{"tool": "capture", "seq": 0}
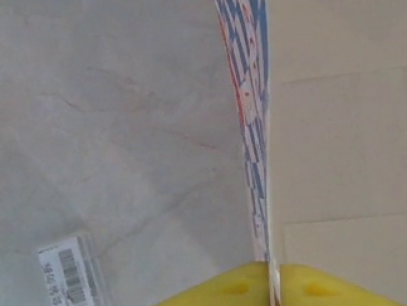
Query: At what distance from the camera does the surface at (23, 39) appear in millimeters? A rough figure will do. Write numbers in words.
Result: Three hundred eighty-one millimetres.
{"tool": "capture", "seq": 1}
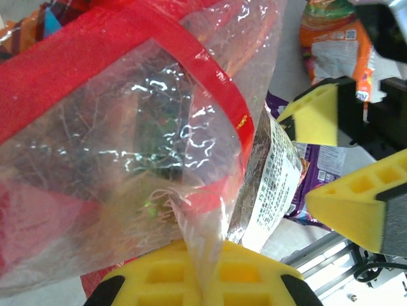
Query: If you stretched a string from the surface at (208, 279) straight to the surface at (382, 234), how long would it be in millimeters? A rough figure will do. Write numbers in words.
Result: Ninety-nine millimetres.
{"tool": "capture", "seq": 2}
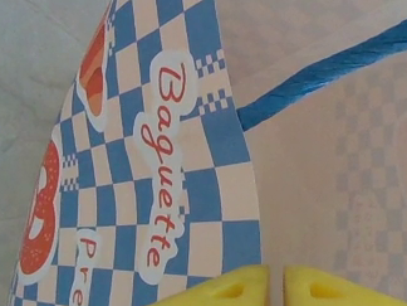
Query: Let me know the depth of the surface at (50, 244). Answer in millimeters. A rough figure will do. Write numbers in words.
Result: One hundred seventy-five millimetres.
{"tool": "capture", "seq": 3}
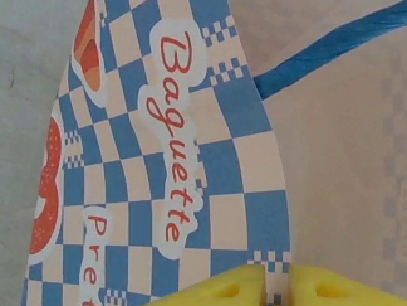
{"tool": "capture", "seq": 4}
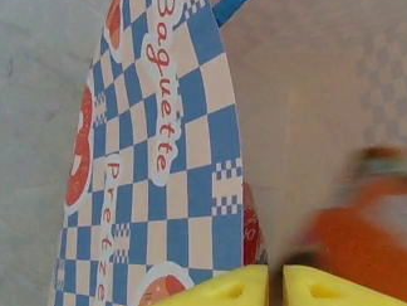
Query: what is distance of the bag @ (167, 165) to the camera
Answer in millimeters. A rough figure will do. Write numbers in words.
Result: One hundred eighteen millimetres.
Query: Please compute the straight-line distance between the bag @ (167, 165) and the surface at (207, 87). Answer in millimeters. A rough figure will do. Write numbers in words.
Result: Twenty-four millimetres.
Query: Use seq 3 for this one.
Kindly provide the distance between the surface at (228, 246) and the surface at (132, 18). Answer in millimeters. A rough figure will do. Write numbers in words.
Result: Fifty-six millimetres.
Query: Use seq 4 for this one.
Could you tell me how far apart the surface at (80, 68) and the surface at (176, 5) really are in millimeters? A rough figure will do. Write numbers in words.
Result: Two hundred seventy-six millimetres.
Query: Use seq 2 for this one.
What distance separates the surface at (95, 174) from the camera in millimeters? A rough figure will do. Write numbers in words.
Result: One hundred forty-nine millimetres.
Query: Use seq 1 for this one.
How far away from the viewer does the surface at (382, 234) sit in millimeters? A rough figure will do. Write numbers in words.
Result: One hundred fifteen millimetres.
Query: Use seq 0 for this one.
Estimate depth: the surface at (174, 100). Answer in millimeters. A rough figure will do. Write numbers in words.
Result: Three hundred fifty-two millimetres.
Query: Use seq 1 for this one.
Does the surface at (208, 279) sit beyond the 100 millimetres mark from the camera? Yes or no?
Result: No.
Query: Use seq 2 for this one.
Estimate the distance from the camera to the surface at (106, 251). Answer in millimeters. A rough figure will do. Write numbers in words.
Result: One hundred forty-four millimetres.
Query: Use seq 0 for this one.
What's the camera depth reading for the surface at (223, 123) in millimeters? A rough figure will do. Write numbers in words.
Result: Three hundred forty-three millimetres.
